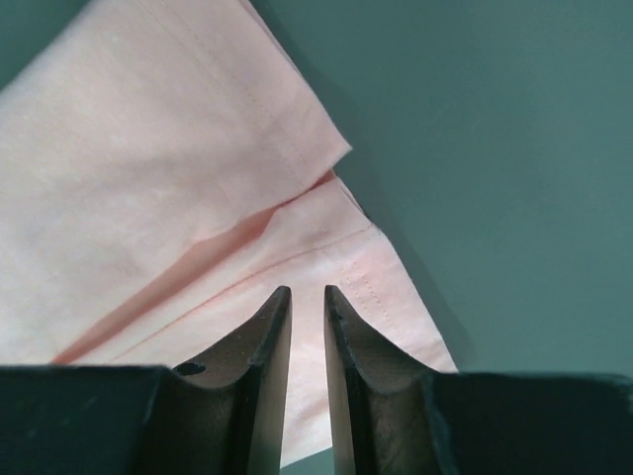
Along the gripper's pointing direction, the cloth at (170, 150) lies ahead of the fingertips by 47 mm.
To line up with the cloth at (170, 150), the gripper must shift left.
